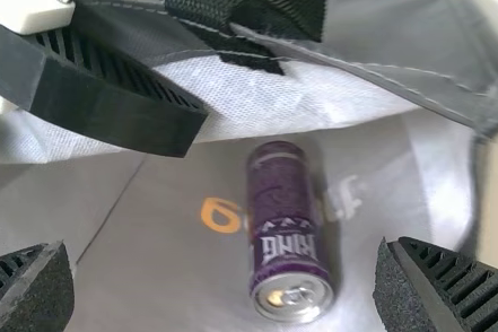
Question: For a two-finger grasp, how wide is the can at (284, 226)? Use inches.
Answer: The can at (284, 226): about 1.9 inches.

Question: How far is the can at (284, 226) from me, looking through this camera? Use inches.
Answer: Roughly 12.1 inches.

